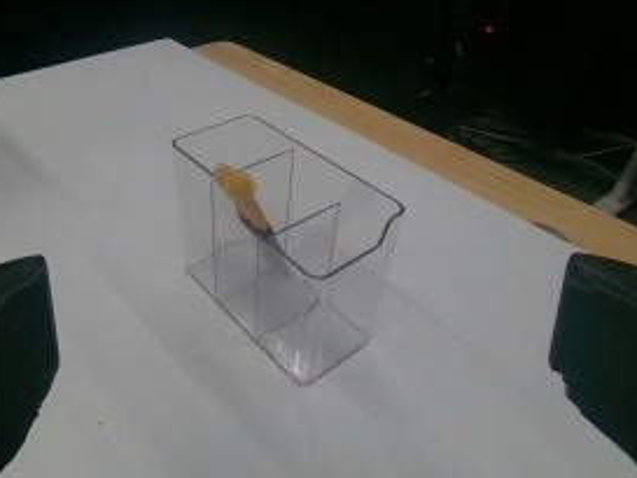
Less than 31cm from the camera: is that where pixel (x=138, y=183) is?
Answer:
No
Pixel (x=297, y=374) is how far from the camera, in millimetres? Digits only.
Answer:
286
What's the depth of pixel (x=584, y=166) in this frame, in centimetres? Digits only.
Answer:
191.2
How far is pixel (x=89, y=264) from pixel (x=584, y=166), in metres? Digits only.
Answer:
1.931
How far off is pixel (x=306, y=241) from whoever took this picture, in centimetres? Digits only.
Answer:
28.8
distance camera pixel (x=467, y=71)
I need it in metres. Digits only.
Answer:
2.013
